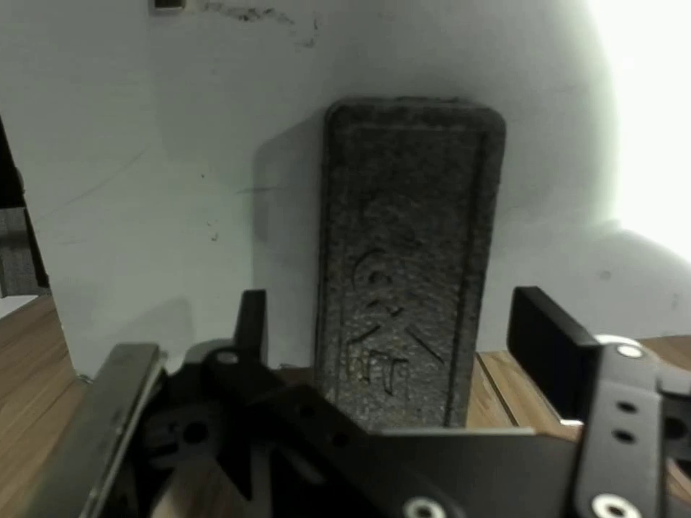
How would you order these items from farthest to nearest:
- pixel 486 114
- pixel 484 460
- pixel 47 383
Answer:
pixel 47 383, pixel 486 114, pixel 484 460

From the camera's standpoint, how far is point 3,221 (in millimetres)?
1140

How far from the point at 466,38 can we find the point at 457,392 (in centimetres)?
11.8

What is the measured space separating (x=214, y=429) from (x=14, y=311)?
1161 mm

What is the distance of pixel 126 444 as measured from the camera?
86mm

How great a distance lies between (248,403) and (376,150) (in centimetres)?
9.8

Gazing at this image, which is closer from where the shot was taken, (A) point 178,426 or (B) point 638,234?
(A) point 178,426

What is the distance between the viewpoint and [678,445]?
0.123m

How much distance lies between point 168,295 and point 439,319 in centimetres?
10.0

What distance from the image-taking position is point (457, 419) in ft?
0.629

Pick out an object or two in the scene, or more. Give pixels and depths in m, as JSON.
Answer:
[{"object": "dark block", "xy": [404, 266], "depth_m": 0.177}, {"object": "white desk", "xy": [163, 237], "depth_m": 0.189}]

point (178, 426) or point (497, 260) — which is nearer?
point (178, 426)

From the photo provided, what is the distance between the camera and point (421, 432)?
0.329 feet

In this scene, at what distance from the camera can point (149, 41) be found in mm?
171

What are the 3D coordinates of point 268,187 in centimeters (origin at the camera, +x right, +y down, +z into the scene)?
(-2.7, -2.5, 18.4)

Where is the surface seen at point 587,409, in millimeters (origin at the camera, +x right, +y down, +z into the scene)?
(43, 27, 99)

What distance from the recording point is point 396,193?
17.0 cm

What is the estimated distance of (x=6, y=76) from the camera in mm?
175
